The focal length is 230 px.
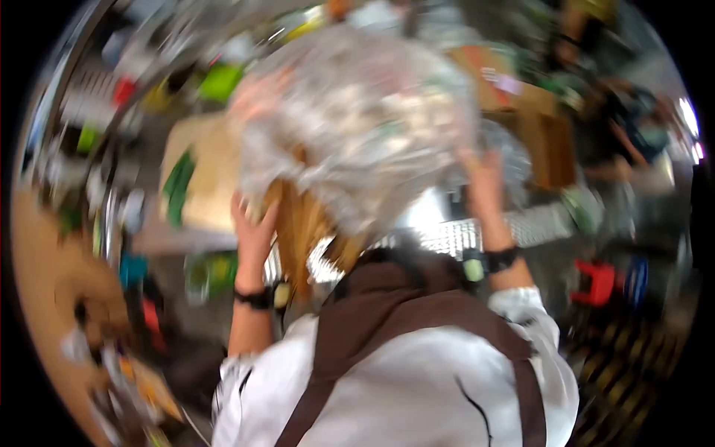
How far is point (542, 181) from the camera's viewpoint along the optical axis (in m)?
1.190

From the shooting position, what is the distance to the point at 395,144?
1.102ft

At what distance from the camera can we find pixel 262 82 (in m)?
0.317

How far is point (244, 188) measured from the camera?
0.391 metres

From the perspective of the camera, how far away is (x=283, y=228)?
0.418m

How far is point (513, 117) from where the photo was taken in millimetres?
967

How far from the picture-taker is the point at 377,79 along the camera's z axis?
12.81 inches

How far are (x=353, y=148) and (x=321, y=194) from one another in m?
0.094

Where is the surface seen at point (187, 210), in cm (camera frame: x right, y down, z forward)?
(-54.3, -1.9, 57.5)

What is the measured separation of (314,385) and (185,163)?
28.39 inches

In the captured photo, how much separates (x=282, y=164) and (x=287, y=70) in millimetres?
169

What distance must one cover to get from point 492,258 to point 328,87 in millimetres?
385

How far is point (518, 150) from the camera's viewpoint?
33.48 inches

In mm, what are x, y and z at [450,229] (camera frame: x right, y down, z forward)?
(527, 80, 1260)

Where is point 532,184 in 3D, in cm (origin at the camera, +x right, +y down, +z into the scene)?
(90.0, -16.7, 93.7)

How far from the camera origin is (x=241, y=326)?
0.996ft

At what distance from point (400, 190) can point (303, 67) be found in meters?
0.287

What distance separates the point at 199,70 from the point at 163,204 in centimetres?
50.4

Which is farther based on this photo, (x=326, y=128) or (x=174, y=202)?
(x=174, y=202)
